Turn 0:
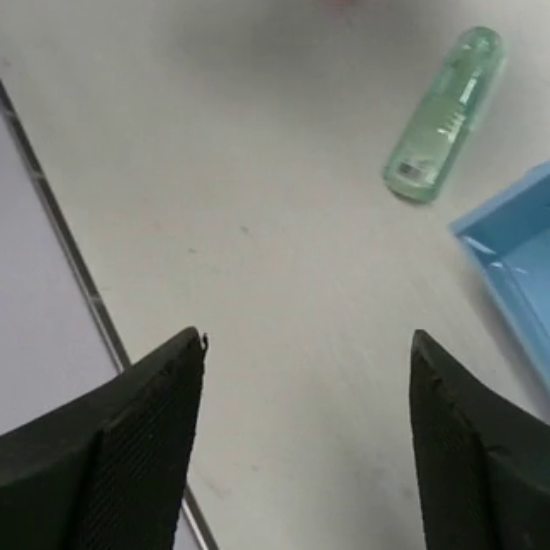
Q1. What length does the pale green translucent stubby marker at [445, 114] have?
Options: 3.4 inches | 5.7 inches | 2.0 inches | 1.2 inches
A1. 3.4 inches

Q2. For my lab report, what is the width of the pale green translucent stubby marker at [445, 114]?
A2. 1.1 inches

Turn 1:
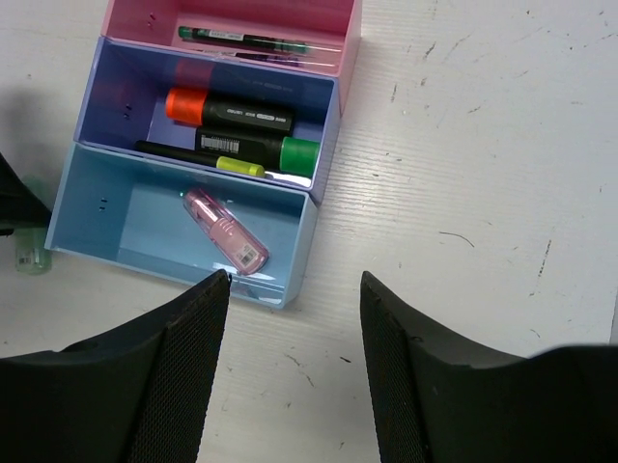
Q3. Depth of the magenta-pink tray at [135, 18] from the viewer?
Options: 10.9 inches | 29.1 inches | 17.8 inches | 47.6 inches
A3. 10.9 inches

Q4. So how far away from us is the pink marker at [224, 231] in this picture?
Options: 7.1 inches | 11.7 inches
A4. 11.7 inches

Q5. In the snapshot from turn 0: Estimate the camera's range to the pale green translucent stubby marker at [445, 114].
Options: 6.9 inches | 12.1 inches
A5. 12.1 inches

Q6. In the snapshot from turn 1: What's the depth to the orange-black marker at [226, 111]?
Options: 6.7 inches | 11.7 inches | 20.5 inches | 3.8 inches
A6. 11.7 inches

